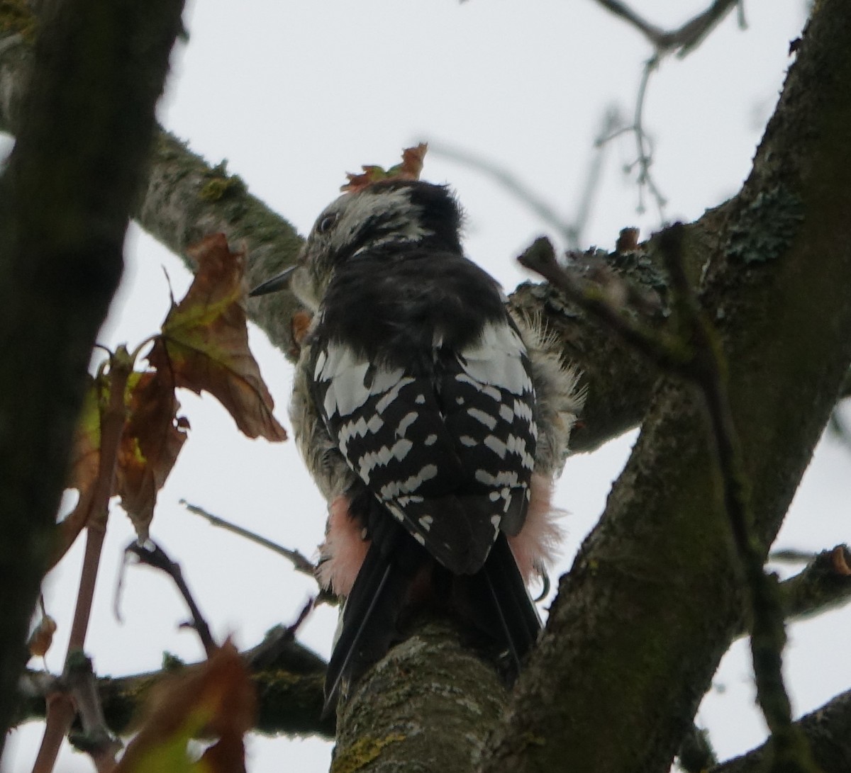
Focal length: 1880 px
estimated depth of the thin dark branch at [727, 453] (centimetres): 65
